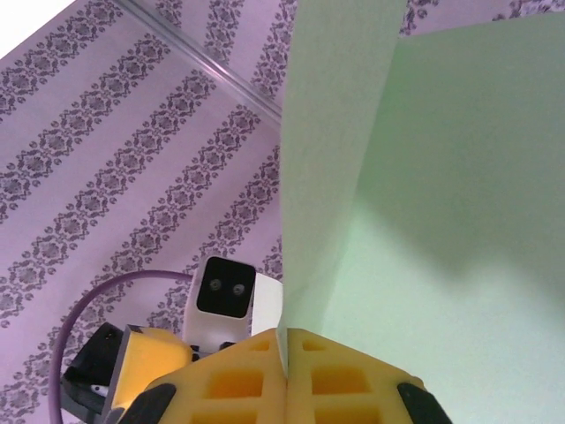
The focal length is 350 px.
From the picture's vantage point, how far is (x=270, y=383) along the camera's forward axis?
64mm

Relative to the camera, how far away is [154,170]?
2.544ft

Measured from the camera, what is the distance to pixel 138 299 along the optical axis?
717 mm

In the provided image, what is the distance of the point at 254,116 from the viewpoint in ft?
2.84

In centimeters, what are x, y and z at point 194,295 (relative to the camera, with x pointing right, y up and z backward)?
(-6.5, -5.9, -25.6)

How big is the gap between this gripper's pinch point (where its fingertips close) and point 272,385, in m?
0.03

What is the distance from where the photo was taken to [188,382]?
2.54 inches

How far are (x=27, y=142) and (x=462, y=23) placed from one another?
2.686ft

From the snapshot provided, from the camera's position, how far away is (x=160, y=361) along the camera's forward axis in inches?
6.41

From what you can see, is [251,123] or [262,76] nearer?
[262,76]

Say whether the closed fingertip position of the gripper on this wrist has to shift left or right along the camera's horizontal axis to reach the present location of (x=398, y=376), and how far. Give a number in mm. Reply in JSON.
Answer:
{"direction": "right", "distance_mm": 22}

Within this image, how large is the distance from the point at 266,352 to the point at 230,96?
0.85 m

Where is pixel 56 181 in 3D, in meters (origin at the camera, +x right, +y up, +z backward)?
(-0.471, 0.071, -0.716)

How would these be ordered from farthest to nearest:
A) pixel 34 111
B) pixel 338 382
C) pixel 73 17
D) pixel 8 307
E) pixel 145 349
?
pixel 73 17 → pixel 34 111 → pixel 8 307 → pixel 145 349 → pixel 338 382

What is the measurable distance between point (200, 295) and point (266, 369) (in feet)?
0.65

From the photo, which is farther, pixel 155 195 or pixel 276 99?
pixel 276 99

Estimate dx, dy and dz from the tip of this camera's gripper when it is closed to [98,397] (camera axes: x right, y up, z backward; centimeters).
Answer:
(-13.9, -10.2, -16.5)

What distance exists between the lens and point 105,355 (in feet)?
0.87

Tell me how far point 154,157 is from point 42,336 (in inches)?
16.53

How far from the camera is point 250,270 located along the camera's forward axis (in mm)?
271

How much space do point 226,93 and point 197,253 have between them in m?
0.40

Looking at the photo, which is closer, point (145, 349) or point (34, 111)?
point (145, 349)

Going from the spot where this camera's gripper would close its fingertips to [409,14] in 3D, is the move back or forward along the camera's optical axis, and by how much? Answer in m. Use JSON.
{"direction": "forward", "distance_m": 0.403}

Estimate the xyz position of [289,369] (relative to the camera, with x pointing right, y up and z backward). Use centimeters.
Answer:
(0.1, -3.1, -6.9)

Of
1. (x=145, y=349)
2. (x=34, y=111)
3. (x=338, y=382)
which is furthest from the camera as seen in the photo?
(x=34, y=111)

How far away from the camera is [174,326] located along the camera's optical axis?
0.73m

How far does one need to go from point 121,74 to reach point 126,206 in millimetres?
308
